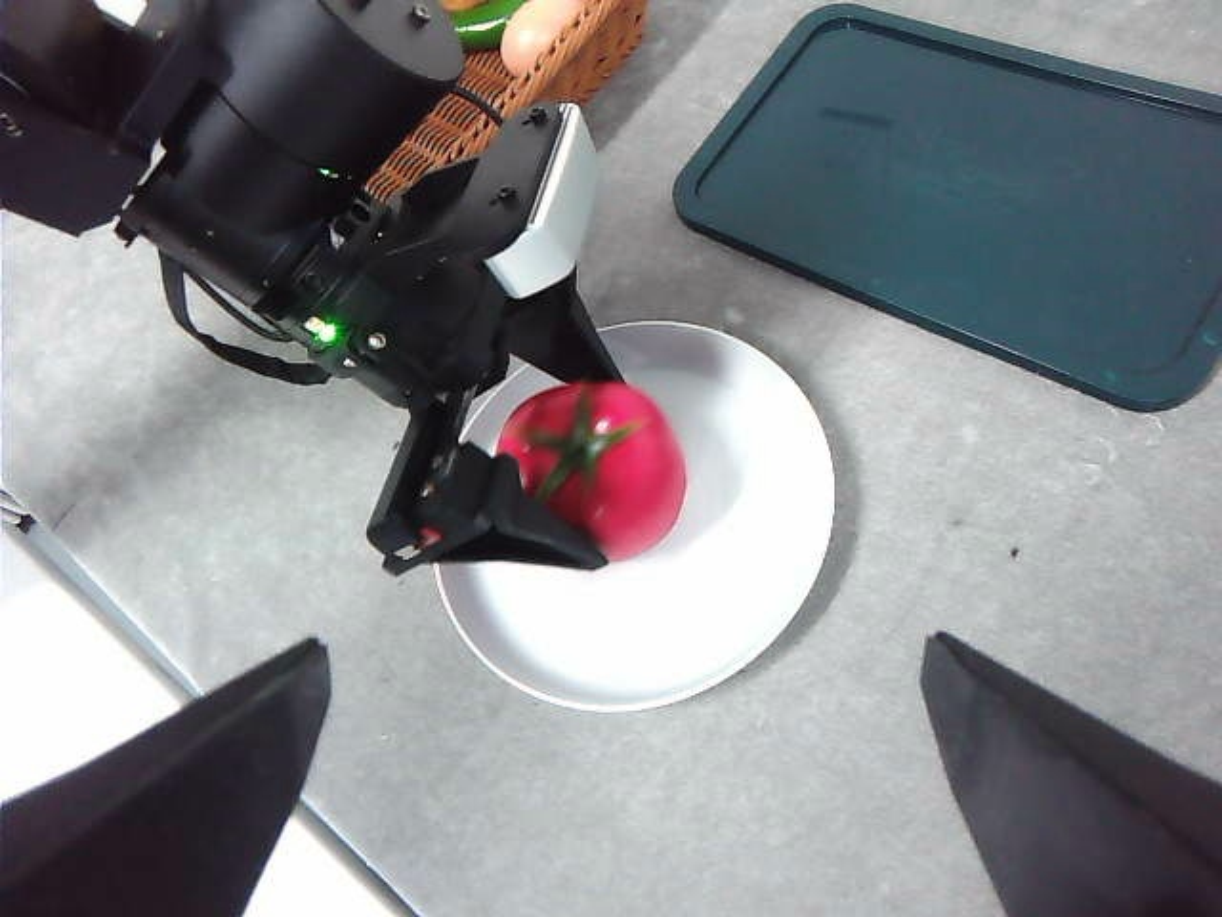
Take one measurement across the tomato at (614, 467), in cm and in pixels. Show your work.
Real size: about 7.9 cm
Opposite edges: (535, 395), (675, 522)
Size in pixels = sqrt((675 - 535)^2 + (522 - 395)^2) = 189 px
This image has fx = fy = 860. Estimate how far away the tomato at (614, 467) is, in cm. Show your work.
Depth = focal length * real size / size in pixels = 860 * 7.9 / 189 = 35.9 cm
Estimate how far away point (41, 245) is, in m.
0.620
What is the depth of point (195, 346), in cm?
52.9
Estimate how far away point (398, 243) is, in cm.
26.4
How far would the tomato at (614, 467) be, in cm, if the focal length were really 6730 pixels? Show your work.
Depth = focal length * real size / size in pixels = 6730 * 7.9 / 189 = 281.3 cm
